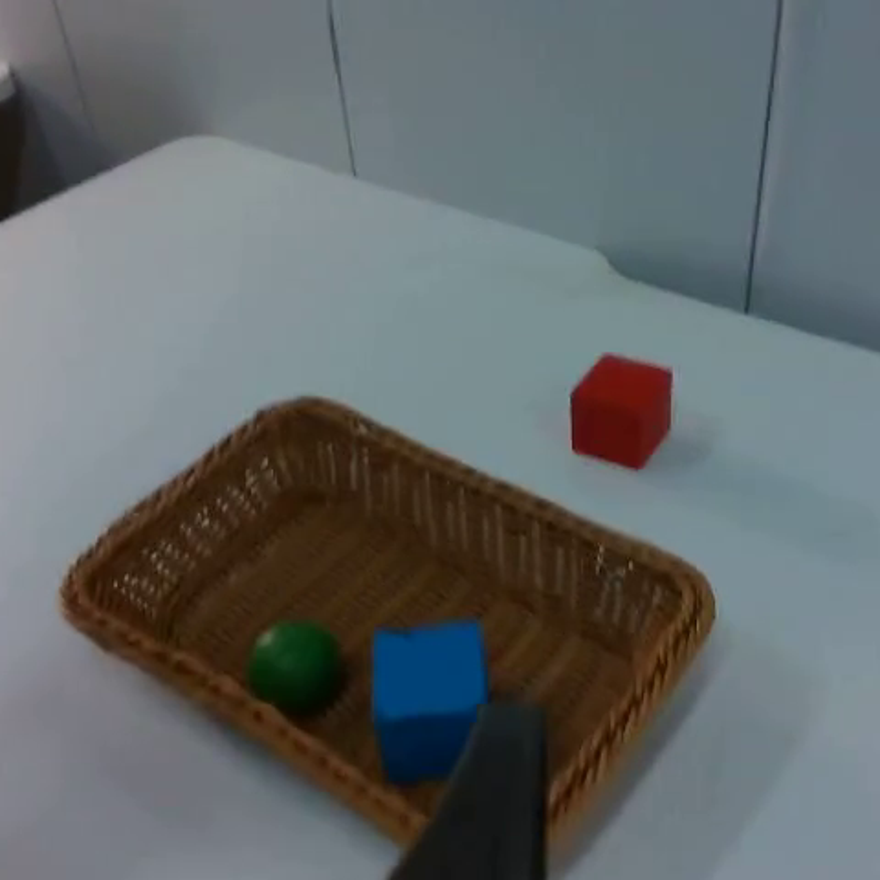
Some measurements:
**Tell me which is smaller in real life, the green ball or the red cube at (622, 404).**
the green ball

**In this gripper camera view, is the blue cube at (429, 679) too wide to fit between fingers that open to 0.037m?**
yep

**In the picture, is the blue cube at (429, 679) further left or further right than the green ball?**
right

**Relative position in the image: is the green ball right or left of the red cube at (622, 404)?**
left

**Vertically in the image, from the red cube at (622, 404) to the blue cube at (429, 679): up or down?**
down

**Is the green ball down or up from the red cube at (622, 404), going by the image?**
down

